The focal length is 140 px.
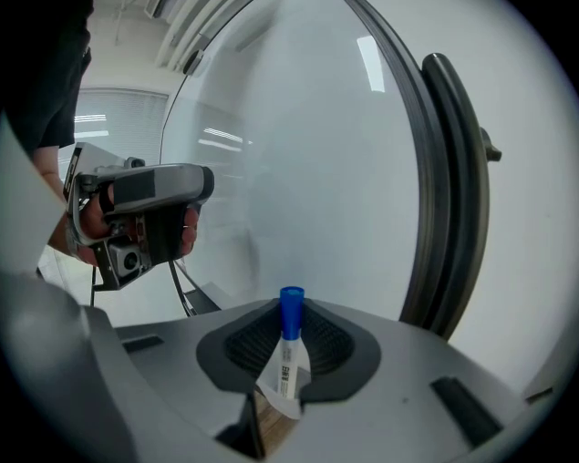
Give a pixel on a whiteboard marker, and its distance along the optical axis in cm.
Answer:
[286, 351], 10.3 cm

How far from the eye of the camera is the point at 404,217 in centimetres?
7.1

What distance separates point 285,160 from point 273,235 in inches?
2.85

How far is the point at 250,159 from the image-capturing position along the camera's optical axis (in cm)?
14.2

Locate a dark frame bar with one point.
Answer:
(452,181)

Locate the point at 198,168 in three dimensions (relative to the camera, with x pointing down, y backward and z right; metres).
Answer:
(-0.045, -0.083, -0.065)

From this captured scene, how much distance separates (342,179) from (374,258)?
6.0 centimetres

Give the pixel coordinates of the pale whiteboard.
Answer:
(307,153)

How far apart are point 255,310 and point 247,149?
160 mm

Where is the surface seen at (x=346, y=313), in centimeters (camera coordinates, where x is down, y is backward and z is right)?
(5.2, -7.7, 3.6)

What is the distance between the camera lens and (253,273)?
0.568 ft

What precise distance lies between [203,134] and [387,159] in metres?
0.310

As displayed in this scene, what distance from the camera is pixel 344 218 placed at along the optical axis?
0.094 meters

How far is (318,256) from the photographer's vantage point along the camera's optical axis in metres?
0.113

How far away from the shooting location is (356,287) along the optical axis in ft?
0.318

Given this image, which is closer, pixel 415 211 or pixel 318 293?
pixel 415 211

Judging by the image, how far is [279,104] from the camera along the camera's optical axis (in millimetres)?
107

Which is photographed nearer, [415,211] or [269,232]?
[415,211]

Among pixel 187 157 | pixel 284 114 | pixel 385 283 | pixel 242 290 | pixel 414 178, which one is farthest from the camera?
pixel 187 157

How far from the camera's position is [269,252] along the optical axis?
0.482 feet
